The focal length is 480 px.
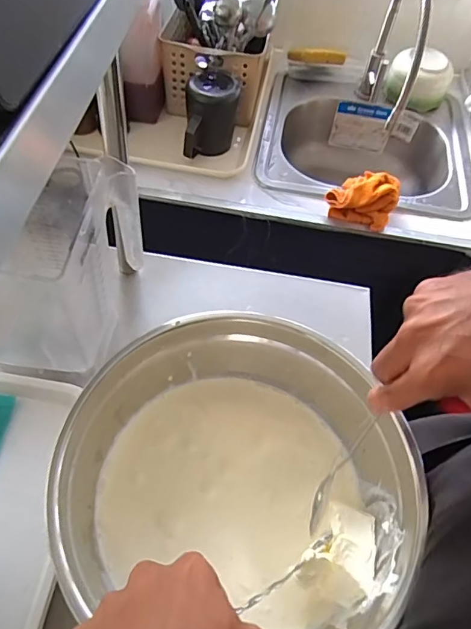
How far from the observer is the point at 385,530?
1.276 feet

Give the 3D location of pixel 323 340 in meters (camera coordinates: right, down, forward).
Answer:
(0.077, 0.023, 0.430)

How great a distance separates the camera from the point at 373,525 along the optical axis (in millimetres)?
405

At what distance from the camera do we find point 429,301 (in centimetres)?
29.9

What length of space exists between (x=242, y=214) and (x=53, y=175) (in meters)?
0.348

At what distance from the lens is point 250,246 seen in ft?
2.590

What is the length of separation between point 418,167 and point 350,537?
0.797 m

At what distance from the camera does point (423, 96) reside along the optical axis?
0.894 meters

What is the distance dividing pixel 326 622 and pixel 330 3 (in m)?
0.989

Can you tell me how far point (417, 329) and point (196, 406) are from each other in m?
0.250

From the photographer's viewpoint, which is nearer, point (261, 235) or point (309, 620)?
point (309, 620)

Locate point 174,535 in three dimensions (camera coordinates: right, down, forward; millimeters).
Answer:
(-52, 186, 410)

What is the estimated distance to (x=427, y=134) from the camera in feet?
3.061

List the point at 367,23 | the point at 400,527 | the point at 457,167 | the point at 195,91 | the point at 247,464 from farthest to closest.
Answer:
the point at 367,23, the point at 457,167, the point at 195,91, the point at 247,464, the point at 400,527

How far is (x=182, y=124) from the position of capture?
82.9 cm

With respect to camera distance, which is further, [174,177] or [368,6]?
[368,6]

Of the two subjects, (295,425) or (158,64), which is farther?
(158,64)

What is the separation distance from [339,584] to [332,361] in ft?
0.567

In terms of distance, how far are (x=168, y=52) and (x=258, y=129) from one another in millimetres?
190

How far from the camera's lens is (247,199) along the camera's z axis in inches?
29.82

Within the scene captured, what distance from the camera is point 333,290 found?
643 mm

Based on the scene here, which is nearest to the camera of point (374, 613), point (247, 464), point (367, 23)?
point (374, 613)

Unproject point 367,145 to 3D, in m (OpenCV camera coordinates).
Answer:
(0.267, -0.345, 0.982)
